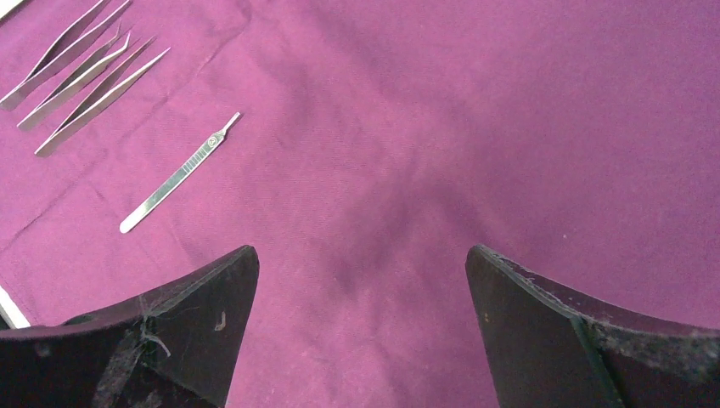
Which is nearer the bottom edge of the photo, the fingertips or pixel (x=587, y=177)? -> The fingertips are closer to the bottom edge than pixel (x=587, y=177).
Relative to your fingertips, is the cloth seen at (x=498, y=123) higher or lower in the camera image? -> The cloth seen at (x=498, y=123) is higher in the camera image.
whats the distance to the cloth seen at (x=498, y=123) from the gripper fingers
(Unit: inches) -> The gap is 6.2 inches.
